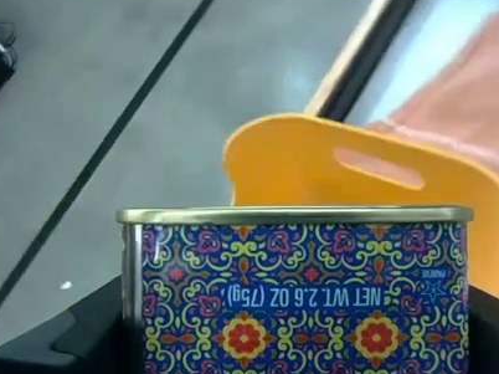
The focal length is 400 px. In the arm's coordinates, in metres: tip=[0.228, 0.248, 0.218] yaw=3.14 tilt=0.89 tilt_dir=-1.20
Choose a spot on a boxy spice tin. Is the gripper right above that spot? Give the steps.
Boxy spice tin: at (298, 312)
Where the gripper would land: (282, 280)
Error right in the image ≈ 0.016 m
Error up in the image ≈ -0.017 m
Image right, in the arm's axes = (cos(yaw), sin(yaw)) = (cos(3.14), sin(3.14)) = (-1.000, 0.002)
Image up, in the arm's axes = (-sin(yaw), cos(yaw)) = (-0.002, -1.000)
Move = error right · image right + error up · image up = 0.016 · (-1.000, 0.002) + (-0.017) · (-0.002, -1.000) = (-0.016, 0.017) m
New position = tip + move = (0.228, 0.248) + (-0.016, 0.017) = (0.212, 0.265) m
Length of the move = √((-0.016)² + 0.017²) = 0.023 m
Lined up (within 0.02 m)? 0.023 ≥ 0.02, so no
